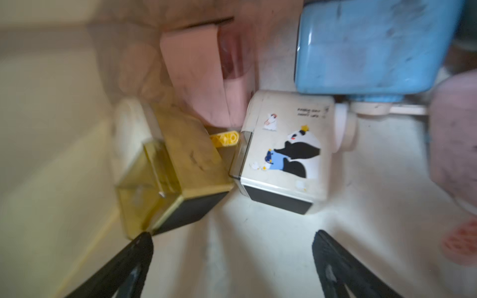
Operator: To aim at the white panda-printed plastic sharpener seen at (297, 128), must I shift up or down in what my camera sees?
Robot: up
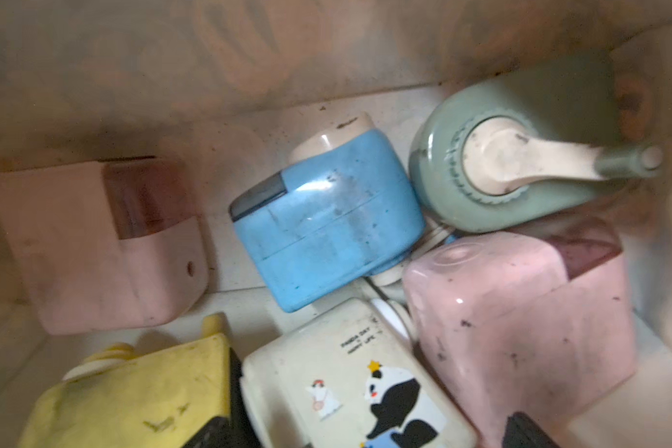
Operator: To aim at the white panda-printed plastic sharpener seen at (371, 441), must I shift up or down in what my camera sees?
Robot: down
